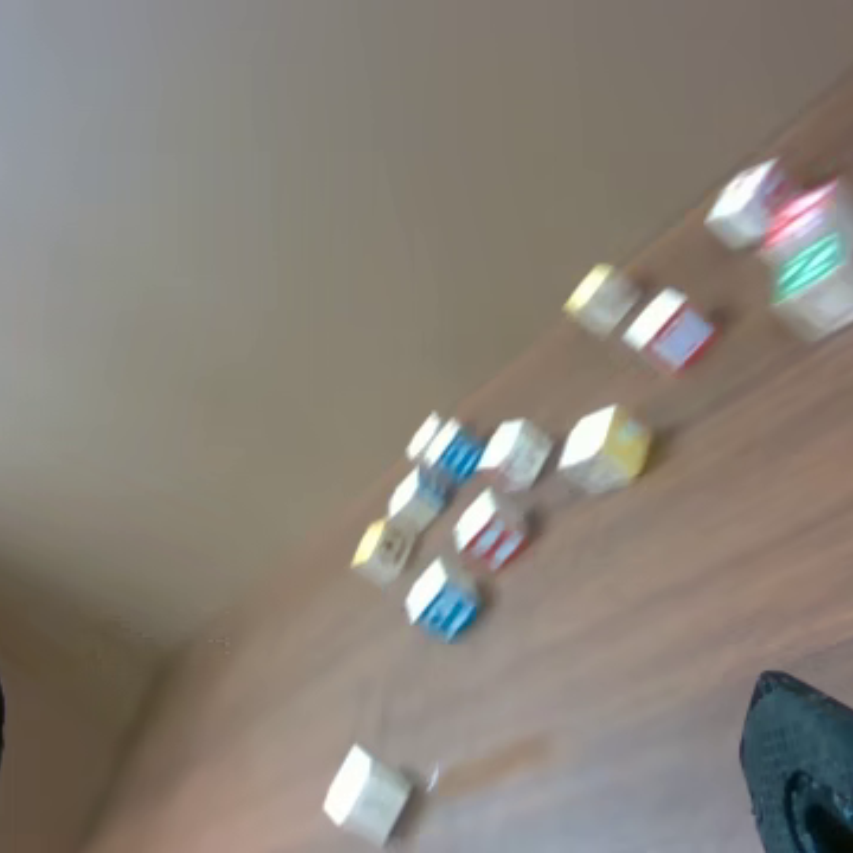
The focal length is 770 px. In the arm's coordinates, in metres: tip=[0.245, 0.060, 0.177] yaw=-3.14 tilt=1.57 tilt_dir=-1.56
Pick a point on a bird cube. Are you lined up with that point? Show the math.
Bird cube: pixel (368, 790)
Spot straight below the gripper: right of the picture
Gap right in the picture: about -0.217 m
Gap up in the picture: about 0.214 m
Picture right, in the arm's axes = (cos(yaw), sin(yaw)) = (cos(-3.14), sin(-3.14)) = (-1.000, -0.002)
Picture up, in the arm's axes = (-sin(yaw), cos(yaw)) = (0.002, -1.000)
Move = gap right * picture right + gap up * picture up = -0.217 * (-1.000, -0.002) + 0.214 * (0.002, -1.000) = (0.217, -0.214) m
Target = tip + move = (0.245, 0.060) + (0.217, -0.214) = (0.462, -0.154) m
Length of the move = sqrt(0.217^2 + (-0.214)^2) = 0.305 m
Lined up (within 0.02 m)? 0.305 >= 0.02, so no
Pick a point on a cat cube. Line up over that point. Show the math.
Cat cube: pixel (441, 603)
Spot straight below the gripper: right of the picture
Gap right in the picture: about -0.150 m
Gap up in the picture: about 0.306 m
Picture right, in the arm's axes = (cos(yaw), sin(yaw)) = (cos(-3.14), sin(-3.14)) = (-1.000, -0.002)
Picture up, in the arm's axes = (-sin(yaw), cos(yaw)) = (0.002, -1.000)
Move = gap right * picture right + gap up * picture up = -0.150 * (-1.000, -0.002) + 0.306 * (0.002, -1.000) = (0.151, -0.306) m
Target = tip + move = (0.245, 0.060) + (0.151, -0.306) = (0.396, -0.246) m
Length of the move = sqrt(0.151^2 + (-0.306)^2) = 0.341 m
Lined up before the move (within 0.02 m)? 0.341 >= 0.02, so no
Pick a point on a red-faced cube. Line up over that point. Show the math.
Red-faced cube: pixel (494, 522)
Spot straight below the gripper: right of the picture
Gap right in the picture: about -0.095 m
Gap up in the picture: about 0.327 m
Picture right, in the arm's axes = (cos(yaw), sin(yaw)) = (cos(-3.14), sin(-3.14)) = (-1.000, -0.002)
Picture up, in the arm's axes = (-sin(yaw), cos(yaw)) = (0.002, -1.000)
Move = gap right * picture right + gap up * picture up = -0.095 * (-1.000, -0.002) + 0.327 * (0.002, -1.000) = (0.096, -0.327) m
Target = tip + move = (0.245, 0.060) + (0.096, -0.327) = (0.341, -0.267) m
Length of the move = sqrt(0.096^2 + (-0.327)^2) = 0.341 m
Lined up before the move (within 0.02 m)? 0.341 >= 0.02, so no
